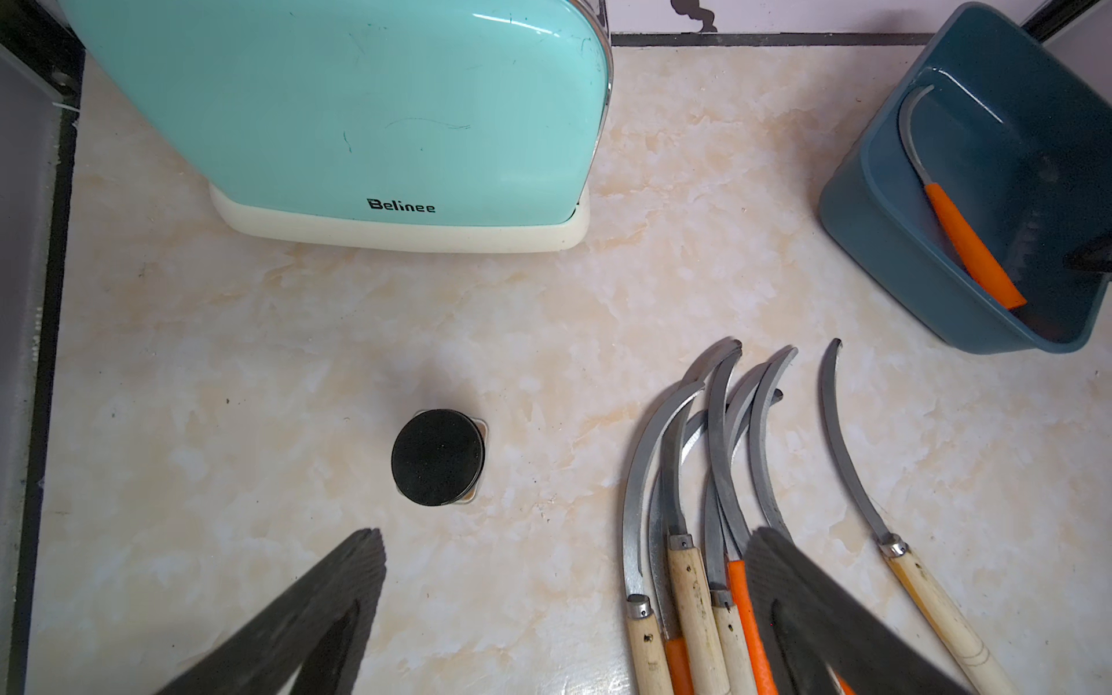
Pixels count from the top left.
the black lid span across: 42 mm
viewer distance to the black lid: 183 mm
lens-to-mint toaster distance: 200 mm
